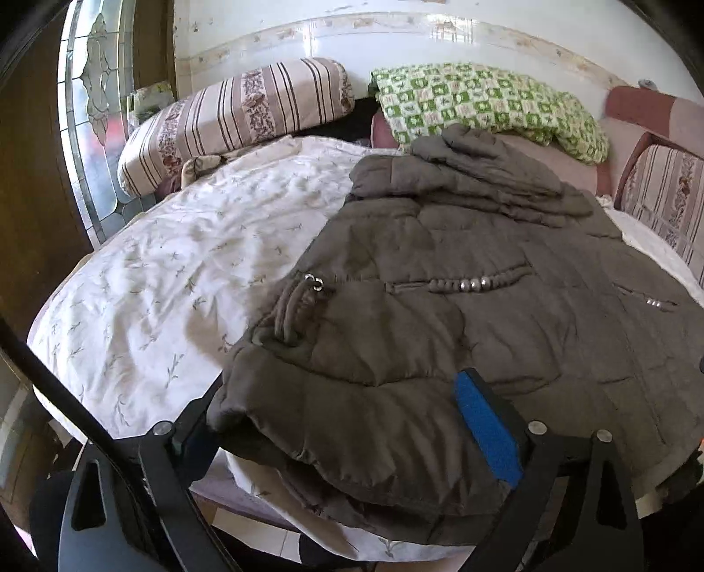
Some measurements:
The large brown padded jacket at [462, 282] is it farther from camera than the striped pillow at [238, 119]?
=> no
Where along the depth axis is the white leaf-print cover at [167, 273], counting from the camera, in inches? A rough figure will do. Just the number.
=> 10
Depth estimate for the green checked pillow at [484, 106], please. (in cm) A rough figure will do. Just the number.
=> 49
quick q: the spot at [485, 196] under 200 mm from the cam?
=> no
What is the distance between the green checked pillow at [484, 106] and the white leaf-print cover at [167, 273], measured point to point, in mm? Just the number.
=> 729
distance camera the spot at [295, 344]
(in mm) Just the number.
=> 129
